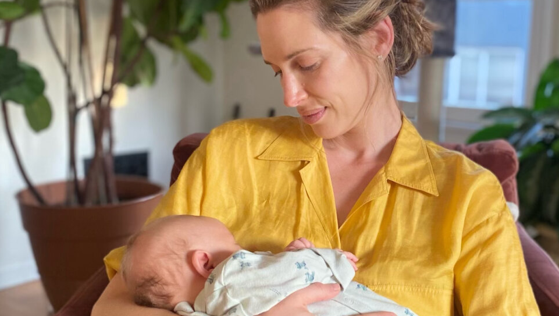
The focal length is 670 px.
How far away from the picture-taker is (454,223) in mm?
1181

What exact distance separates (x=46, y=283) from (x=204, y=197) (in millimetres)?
1308

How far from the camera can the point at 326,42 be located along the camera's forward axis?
1.19 m

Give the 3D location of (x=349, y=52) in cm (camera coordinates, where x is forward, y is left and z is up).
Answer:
(123, -13, 19)

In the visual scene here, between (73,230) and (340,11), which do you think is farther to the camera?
(73,230)

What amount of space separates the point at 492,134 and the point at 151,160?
186 centimetres

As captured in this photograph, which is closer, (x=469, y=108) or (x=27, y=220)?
(x=27, y=220)

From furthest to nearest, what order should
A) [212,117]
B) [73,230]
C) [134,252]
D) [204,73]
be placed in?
[212,117]
[204,73]
[73,230]
[134,252]

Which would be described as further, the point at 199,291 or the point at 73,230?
the point at 73,230

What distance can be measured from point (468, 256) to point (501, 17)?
2256mm

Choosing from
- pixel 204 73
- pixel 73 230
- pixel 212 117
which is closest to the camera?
pixel 73 230

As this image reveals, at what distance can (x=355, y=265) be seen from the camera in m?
1.24

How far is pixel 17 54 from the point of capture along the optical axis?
2.10 m

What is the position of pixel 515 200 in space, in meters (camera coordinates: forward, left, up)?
(1.50, -0.53, -0.10)

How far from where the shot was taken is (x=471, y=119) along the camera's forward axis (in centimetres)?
320

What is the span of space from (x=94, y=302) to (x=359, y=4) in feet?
2.52

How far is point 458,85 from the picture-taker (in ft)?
11.0

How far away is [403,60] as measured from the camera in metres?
1.35

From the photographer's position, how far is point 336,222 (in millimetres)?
1278

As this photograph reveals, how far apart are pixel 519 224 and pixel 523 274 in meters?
0.47

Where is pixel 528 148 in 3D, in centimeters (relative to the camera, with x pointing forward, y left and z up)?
(256, -94, 3)

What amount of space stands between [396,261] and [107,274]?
1.94 feet

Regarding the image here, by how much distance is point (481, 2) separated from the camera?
10.5ft
